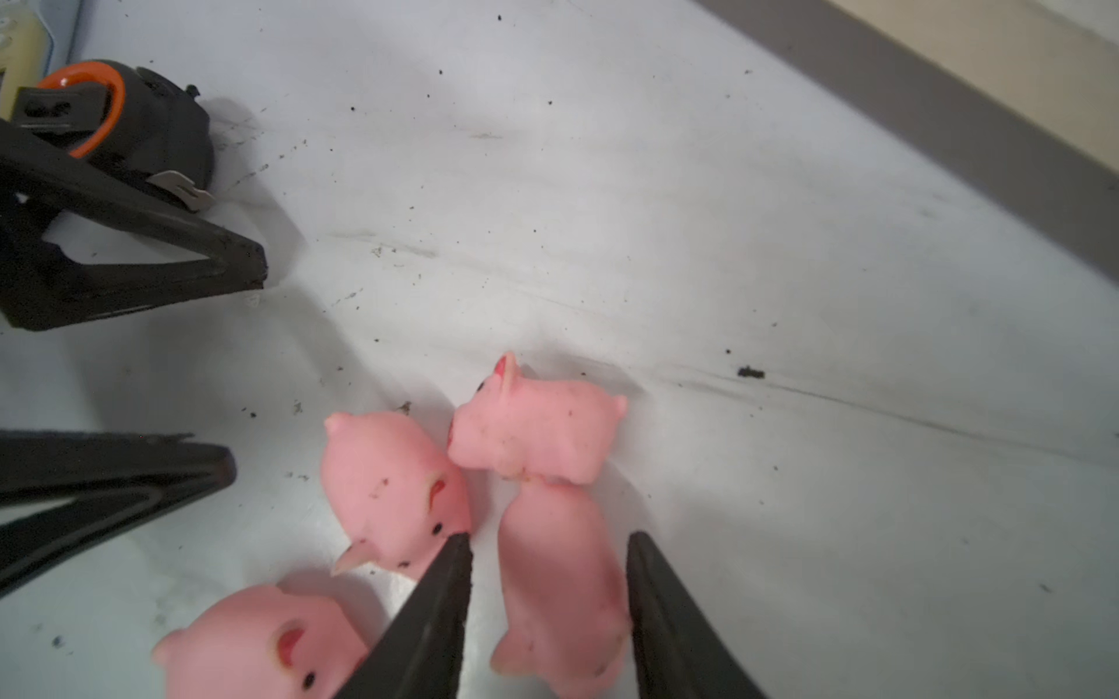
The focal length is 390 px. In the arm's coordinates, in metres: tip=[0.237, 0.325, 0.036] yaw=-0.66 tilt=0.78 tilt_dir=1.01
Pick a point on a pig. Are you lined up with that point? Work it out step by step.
Pig: at (530, 426)
Spot straight below the gripper: (540, 552)
Offset right in the picture ≈ -0.001 m
Offset up in the picture ≈ 0.028 m
Picture right, in the arm's axes = (cos(yaw), sin(yaw)) = (cos(-0.66), sin(-0.66)) = (0.790, -0.613)
Picture up, in the arm's axes = (-sin(yaw), cos(yaw)) = (0.613, 0.790)
Move = offset right × picture right + offset up × picture up = -0.001 × (0.790, -0.613) + 0.028 × (0.613, 0.790) = (0.016, 0.023) m
Goal = tip + move = (0.237, 0.325) + (0.016, 0.023) = (0.253, 0.348) m
Distance to move = √(0.016² + 0.023²) = 0.028 m
Lined up (within 0.02 m)? 0.028 ≥ 0.02, so no
